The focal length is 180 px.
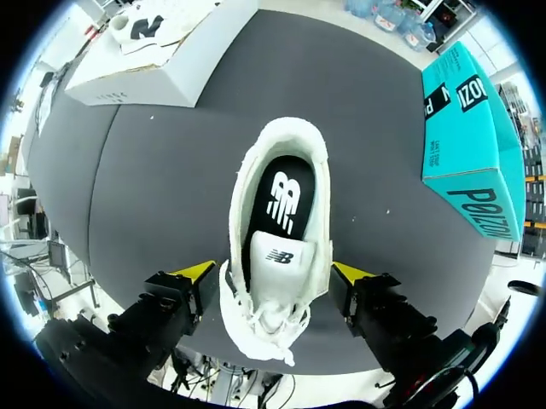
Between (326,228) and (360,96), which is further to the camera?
(360,96)

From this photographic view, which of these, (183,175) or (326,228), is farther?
(183,175)

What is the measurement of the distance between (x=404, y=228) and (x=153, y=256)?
0.394 metres

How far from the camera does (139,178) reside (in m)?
0.222

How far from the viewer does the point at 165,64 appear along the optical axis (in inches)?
4.88

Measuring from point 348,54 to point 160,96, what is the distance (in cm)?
32.1

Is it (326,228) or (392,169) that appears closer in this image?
(326,228)

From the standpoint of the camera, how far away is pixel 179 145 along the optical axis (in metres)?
0.222

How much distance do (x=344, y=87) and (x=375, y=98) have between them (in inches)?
2.27

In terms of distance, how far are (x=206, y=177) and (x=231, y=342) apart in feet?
0.866

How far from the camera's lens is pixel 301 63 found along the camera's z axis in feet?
0.734

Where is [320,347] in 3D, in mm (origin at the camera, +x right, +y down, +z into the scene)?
(78, 251, 227)

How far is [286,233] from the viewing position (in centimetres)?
17.5

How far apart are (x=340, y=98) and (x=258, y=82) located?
12.3cm

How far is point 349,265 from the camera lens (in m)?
0.227

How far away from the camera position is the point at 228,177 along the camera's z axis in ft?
0.733

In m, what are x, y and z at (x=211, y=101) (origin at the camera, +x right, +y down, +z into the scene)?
(-0.092, -0.144, 0.222)

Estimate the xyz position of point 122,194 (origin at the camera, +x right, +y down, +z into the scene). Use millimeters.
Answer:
(-254, -11, 222)

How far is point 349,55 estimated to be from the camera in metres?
0.225

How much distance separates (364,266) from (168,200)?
11.64 inches

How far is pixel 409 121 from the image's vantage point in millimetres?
227
